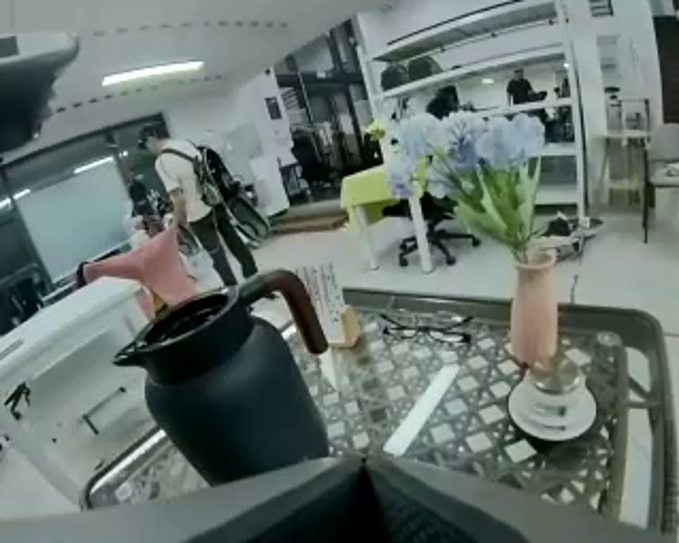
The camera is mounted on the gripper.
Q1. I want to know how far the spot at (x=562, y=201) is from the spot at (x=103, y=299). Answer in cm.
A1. 313

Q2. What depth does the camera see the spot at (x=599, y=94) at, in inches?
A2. 82

